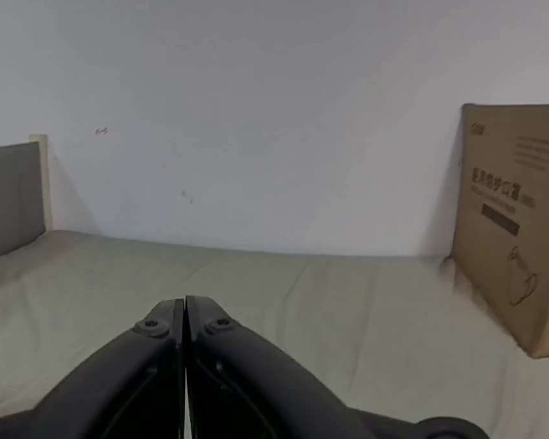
- farthest of point (377,79) and point (452,325): point (377,79)
- farthest of point (264,40) and point (291,253): point (291,253)
- estimated depth of point (351,31): 104.0 cm
- estimated depth of point (434,102): 108.9 cm
- lens-to-point (221,101) distance: 113.1 cm
- spatial distance point (377,79) to point (291,253): 63.1 cm
- Distance (point (264,40), point (452,325)): 97.0 cm
